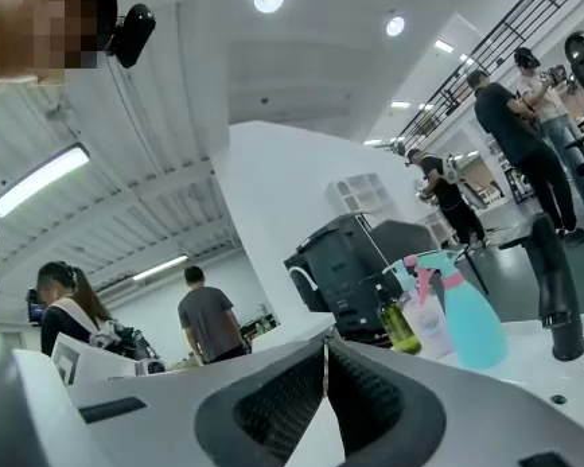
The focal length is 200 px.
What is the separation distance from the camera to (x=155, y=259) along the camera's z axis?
11.728 feet

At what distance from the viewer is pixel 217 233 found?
3988mm

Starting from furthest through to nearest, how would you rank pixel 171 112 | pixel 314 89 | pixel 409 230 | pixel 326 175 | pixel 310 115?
pixel 310 115 > pixel 314 89 > pixel 326 175 > pixel 171 112 > pixel 409 230

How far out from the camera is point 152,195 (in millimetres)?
2220

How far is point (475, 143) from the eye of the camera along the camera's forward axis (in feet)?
12.02

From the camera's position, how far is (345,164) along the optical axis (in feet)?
11.03

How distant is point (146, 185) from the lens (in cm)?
222.7

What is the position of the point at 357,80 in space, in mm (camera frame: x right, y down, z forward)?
(1889, -4929, 5388)

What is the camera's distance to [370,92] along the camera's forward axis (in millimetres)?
5841

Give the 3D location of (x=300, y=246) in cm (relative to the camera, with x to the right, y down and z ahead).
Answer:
(7.0, 11.0, 166.8)

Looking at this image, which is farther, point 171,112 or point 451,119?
point 451,119

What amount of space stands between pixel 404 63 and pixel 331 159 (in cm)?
471.9

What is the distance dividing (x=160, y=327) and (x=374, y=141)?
953.0cm

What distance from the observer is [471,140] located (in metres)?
3.73

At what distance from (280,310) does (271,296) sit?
14.9 cm

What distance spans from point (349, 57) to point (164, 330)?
824.4cm

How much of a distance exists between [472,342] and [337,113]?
26.258 feet

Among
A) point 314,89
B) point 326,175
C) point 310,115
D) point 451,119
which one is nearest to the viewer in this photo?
point 326,175

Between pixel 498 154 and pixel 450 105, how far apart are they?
2.01 metres

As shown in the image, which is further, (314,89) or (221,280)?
(314,89)

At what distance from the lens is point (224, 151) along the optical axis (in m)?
2.18

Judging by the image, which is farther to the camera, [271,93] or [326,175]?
[271,93]

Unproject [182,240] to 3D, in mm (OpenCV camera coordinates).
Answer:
(-2076, 115, 3722)
